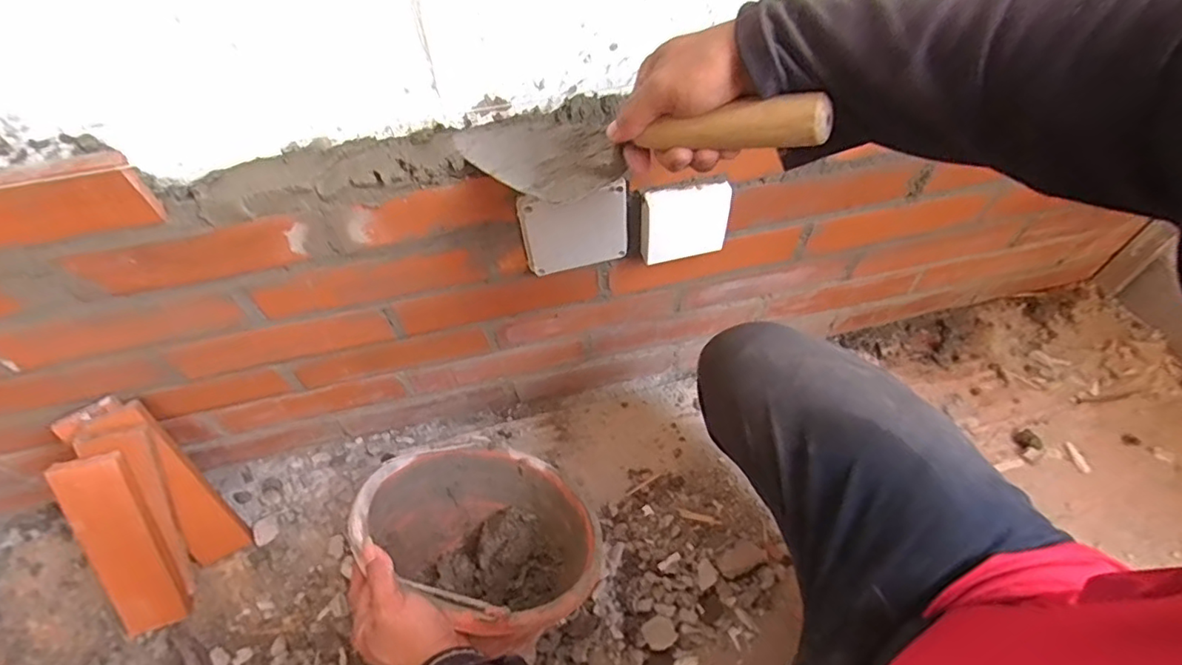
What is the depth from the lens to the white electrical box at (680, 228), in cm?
59.8
